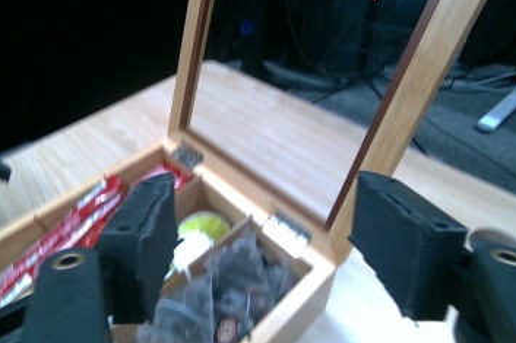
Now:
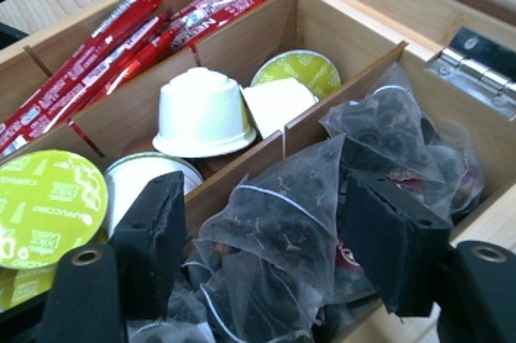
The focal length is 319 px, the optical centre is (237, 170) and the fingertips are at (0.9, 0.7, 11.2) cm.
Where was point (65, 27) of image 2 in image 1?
[60, 200]
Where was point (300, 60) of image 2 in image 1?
[203, 217]
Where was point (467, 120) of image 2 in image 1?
[283, 255]
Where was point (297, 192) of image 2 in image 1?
[193, 301]
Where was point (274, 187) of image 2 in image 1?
[180, 300]
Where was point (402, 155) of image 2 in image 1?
[250, 277]
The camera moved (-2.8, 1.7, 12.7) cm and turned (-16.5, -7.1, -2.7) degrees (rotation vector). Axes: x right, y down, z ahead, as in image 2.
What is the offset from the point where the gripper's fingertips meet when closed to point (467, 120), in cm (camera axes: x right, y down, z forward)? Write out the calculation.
Match in image 1: (283, 255)
Lens distortion: small
Without the rotation = (283, 255) rotated by (16.5, 7.1, 2.7) degrees = (320, 165)
Disparity in x = 320 − 467 = -147 px
Pixels from centre = 320 − 237 = 83 px
Depth = (focal length × move right − pixels from centre × move ahead) ÷ disparity = (319 × (-2.8) − 83 × 12.7) ÷ (-147) = (-893.2 − 1054.1) ÷ (-147) = -1947.3 ÷ (-147) = 13.2 cm
Right of the camera = (x − centre x) × depth ÷ focal length = (467 − 237) × 13.2 ÷ 319 = 9.5 cm
Down from the camera = (y − centre y) × depth ÷ focal length = (120 − 170) × 13.2 ÷ 319 = -2.1 cm
From the fingertips = (right, down, depth) − fingertips = (9.5, -2.1, 13.2) − (0.9, 0.7, 11.2) = (8.6, -2.8, 2.0) cm
If I closed now, would that point be between the fingertips? no
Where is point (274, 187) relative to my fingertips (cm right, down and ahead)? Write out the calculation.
Match in image 1: (180, 300)
Lens distortion: small
Without the rotation = (180, 300) rotated by (16.5, 7.1, 2.7) degrees = (219, 199)
Disparity in x = 219 − 274 = -55 px
Pixels from centre = 219 − 237 = -18 px
Depth = (focal length × move right − pixels from centre × move ahead) ÷ disparity = (319 × (-2.8) − (-18) × 12.7) ÷ (-55) = (-893.2 − (-228.6)) ÷ (-55) = -664.6 ÷ (-55) = 12.1 cm
Right of the camera = (x − centre x) × depth ÷ focal length = (274 − 237) × 12.1 ÷ 319 = 1.4 cm
Down from the camera = (y − centre y) × depth ÷ focal length = (187 − 170) × 12.1 ÷ 319 = 0.6 cm
From the fingertips = (right, down, depth) − fingertips = (1.4, 0.6, 12.1) − (0.9, 0.7, 11.2) = (0.5, -0.1, 0.9) cm
If I closed now, would that point be between the fingertips? maybe
